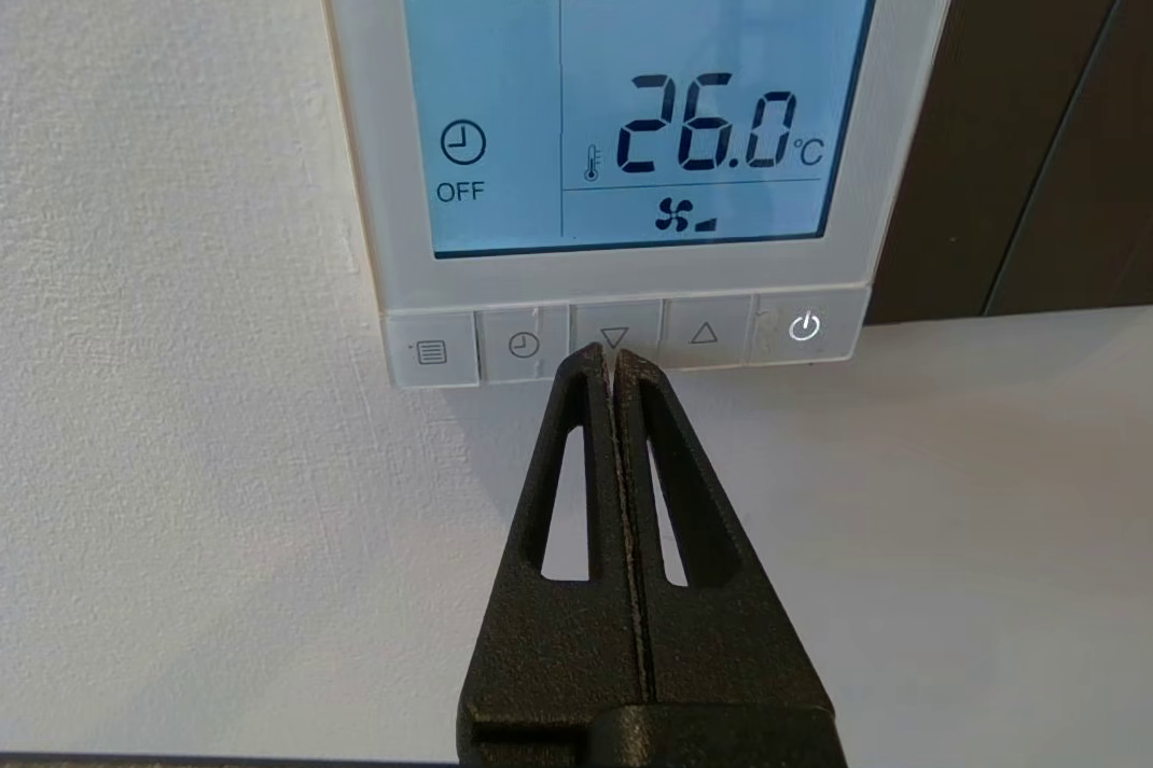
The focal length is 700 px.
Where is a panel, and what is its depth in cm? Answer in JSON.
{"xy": [370, 156], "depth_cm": 9.9}
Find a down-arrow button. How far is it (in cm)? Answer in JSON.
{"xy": [615, 331], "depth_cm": 12.0}
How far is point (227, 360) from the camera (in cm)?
13.3
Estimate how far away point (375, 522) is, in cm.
16.1
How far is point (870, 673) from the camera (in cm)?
20.6
